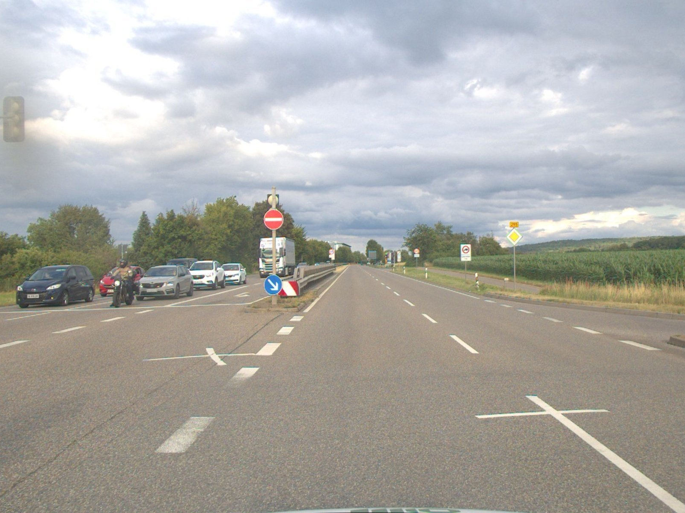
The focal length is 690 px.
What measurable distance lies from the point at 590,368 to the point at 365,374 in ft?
11.3

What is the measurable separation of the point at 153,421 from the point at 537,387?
466cm

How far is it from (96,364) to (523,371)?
6478 mm

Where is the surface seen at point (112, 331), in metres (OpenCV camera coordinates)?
(-5.28, 1.66, 16.09)

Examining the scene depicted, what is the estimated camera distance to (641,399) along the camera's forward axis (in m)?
7.93

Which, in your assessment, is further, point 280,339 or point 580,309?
point 580,309

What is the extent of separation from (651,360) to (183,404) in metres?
7.98

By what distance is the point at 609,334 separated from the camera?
50.7ft

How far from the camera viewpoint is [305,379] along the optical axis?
924 centimetres

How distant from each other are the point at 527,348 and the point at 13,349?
953 cm

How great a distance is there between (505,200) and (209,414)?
1060 inches

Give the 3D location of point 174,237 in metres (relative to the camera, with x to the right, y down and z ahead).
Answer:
(-16.74, -1.85, 69.57)

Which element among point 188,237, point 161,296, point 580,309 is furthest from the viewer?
point 188,237

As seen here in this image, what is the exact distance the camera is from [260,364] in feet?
34.5

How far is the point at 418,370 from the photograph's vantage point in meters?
10.1

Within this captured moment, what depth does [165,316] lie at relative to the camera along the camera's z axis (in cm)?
2054

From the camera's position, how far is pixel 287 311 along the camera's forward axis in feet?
67.0

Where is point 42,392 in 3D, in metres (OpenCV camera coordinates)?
(-3.68, 1.59, 8.65)

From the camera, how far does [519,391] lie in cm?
842

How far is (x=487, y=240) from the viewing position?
106 feet

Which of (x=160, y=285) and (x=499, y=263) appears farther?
(x=499, y=263)

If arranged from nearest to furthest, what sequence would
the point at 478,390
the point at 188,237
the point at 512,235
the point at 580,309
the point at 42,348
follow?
the point at 478,390, the point at 42,348, the point at 580,309, the point at 512,235, the point at 188,237

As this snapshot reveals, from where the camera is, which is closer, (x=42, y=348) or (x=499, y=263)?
(x=42, y=348)
